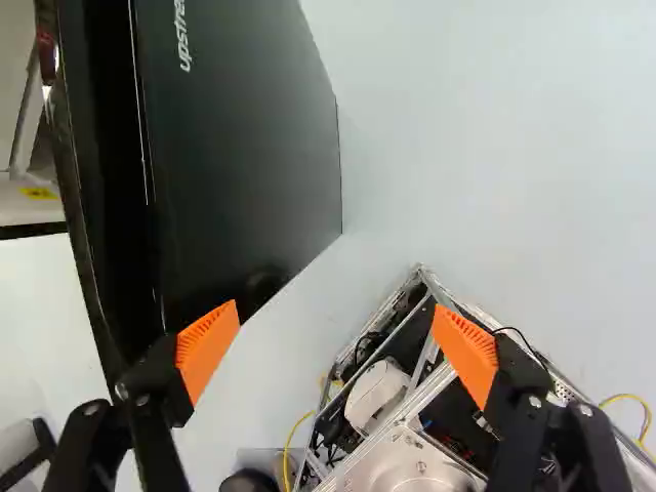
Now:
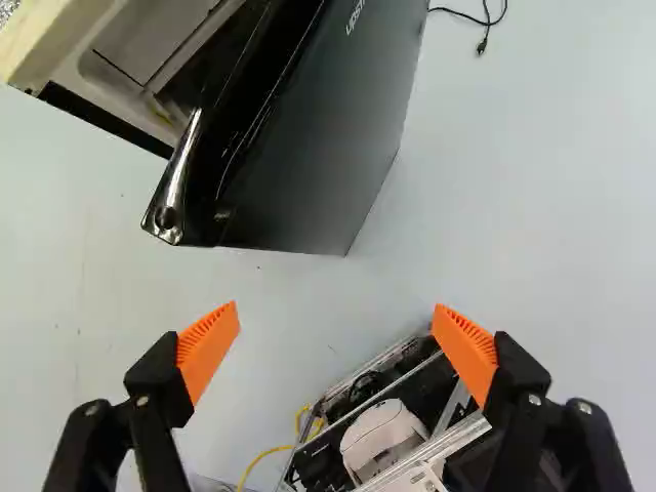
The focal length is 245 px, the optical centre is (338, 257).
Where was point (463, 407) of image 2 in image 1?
[431, 362]
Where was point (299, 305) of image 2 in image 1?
[289, 291]
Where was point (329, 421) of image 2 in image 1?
[343, 383]
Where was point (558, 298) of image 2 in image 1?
[536, 211]
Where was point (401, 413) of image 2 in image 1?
[387, 373]
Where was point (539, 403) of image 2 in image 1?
on the gripper
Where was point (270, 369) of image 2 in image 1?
[282, 352]
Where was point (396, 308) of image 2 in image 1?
[379, 266]
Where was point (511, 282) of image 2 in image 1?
[486, 208]
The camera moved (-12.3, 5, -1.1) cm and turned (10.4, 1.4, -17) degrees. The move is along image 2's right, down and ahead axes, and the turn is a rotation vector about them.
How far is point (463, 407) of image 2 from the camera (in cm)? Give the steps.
Match in image 1: (431, 362)
Lens distortion: small
With the camera's turn undone = (431, 362) rotated by (-10.4, -1.4, 17) degrees = (389, 443)
Shift in x = 389 - 463 = -74 px
Pixels from centre = 389 - 338 = 51 px
Depth = (focal length * move right - pixels from centre * move ahead) / shift = (245 * (-12.3) - 51 * (-1.1)) / (-74) = (-3013.5 - (-56.1)) / (-74) = -2957.4 / (-74) = 40.0 cm
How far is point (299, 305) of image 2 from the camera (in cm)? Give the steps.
Match in image 1: (289, 291)
Lens distortion: small
With the camera's turn undone = (289, 291) rotated by (-10.4, -1.4, 17) degrees = (266, 320)
Shift in x = 266 - 299 = -33 px
Pixels from centre = 266 - 338 = -72 px
Depth = (focal length * move right - pixels from centre * move ahead) / shift = (245 * (-12.3) - (-72) * (-1.1)) / (-33) = (-3013.5 - 79.2) / (-33) = -3092.7 / (-33) = 93.7 cm
